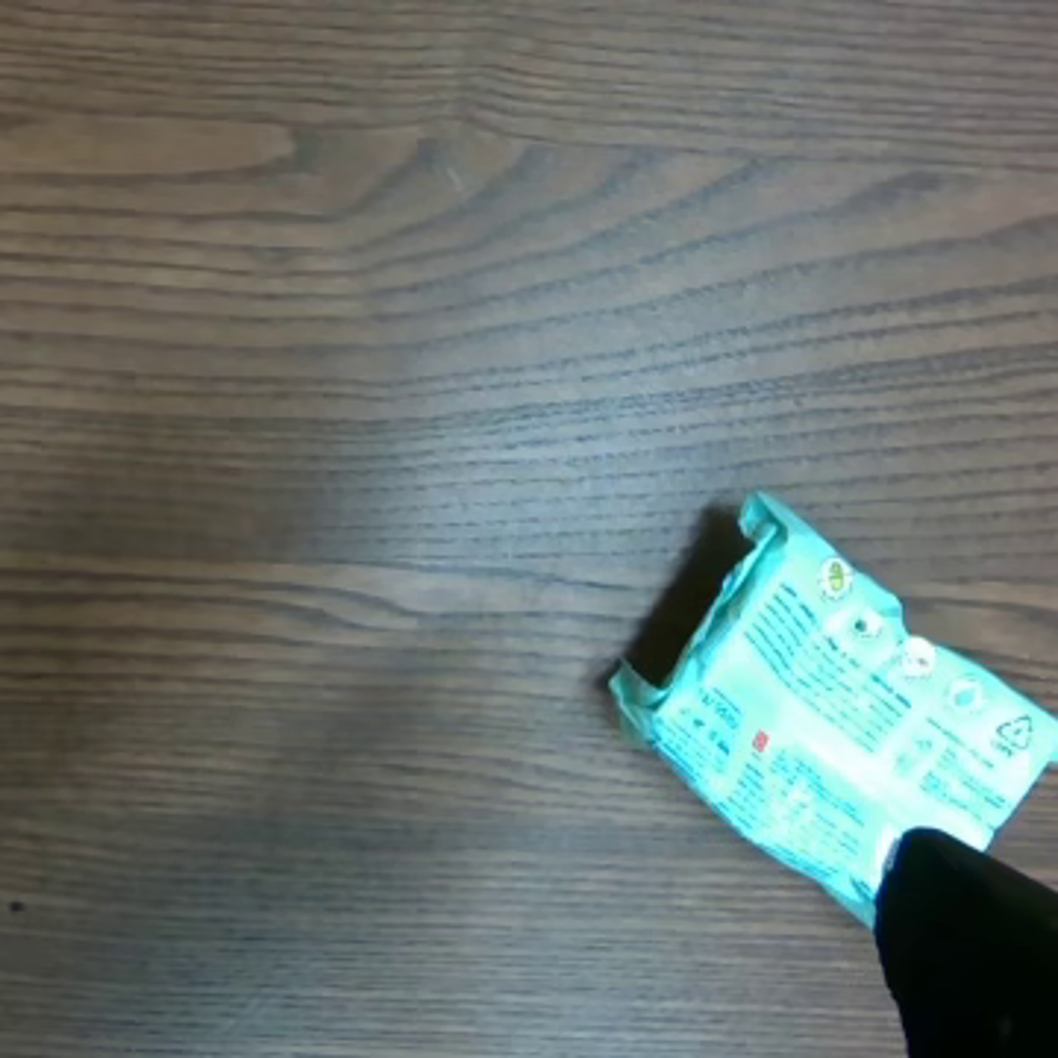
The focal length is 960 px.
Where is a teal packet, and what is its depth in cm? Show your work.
Location: (839, 733)
Edges: (752, 838), (911, 635)
Span in pixels = sqrt((911 - 752)^2 + (838 - 635)^2) = 258 px
Physical span: about 6.8 cm
Distance = focal length * physical span / span in pixels = 960 * 6.8 / 258 = 25.3 cm
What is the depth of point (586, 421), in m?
0.270
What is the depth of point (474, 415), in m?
0.269
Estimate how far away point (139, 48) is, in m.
0.264
